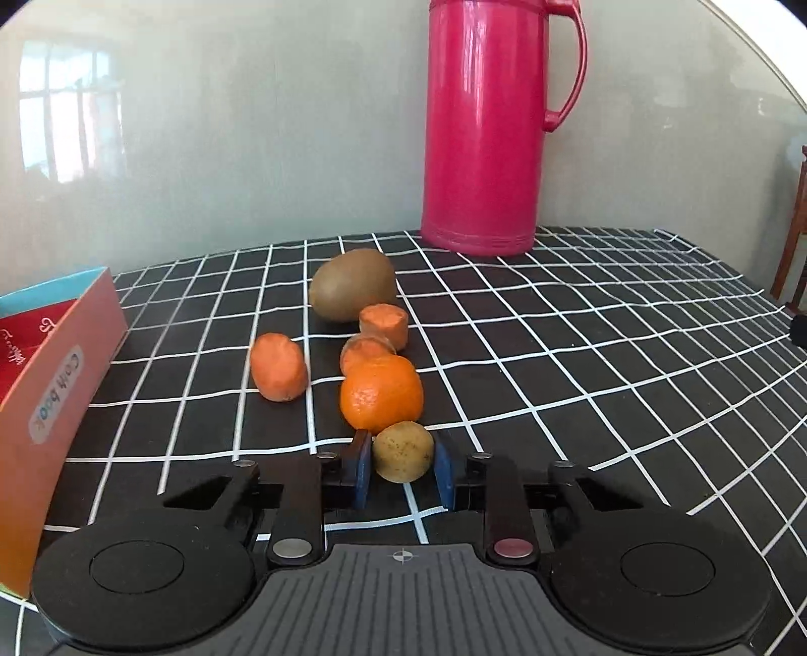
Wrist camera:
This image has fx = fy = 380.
Question: If this photo were converted to a disparity image with closer points shown lighter, which would be darker, the kiwi at (x=359, y=278) or the small round tan fruit at (x=402, y=447)?
Answer: the kiwi

Question: Relative to the small round tan fruit at (x=402, y=447), does the kiwi at (x=359, y=278) belong to the background or the foreground of the shot?
Answer: the background

